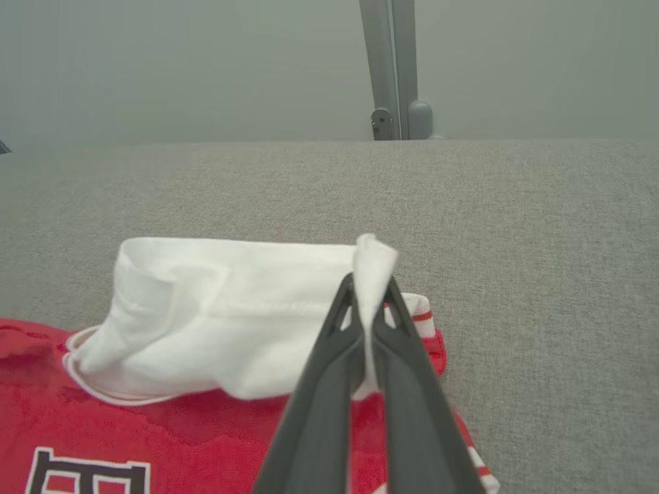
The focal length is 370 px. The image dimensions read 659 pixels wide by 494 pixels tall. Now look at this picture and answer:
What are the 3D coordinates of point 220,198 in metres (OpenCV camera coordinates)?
(-0.090, -0.040, 0.312)

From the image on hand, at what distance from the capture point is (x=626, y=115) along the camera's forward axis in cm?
51.8

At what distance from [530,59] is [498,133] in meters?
0.124

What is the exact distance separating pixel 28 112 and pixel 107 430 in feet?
3.108

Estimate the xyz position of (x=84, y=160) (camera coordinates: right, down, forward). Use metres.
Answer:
(-0.276, -0.097, 0.428)

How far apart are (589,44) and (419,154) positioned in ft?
1.229

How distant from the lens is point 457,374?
0.576 feet

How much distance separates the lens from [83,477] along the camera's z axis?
174 mm

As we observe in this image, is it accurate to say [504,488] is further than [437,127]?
No

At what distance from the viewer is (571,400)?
0.517ft

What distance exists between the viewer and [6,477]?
7.19 inches

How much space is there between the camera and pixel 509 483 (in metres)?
0.143

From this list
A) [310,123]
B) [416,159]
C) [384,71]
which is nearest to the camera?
[416,159]

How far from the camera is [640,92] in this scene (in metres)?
0.490

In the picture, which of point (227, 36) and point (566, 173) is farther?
point (227, 36)

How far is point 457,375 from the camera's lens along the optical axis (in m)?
0.175

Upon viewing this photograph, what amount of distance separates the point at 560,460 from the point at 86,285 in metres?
0.304
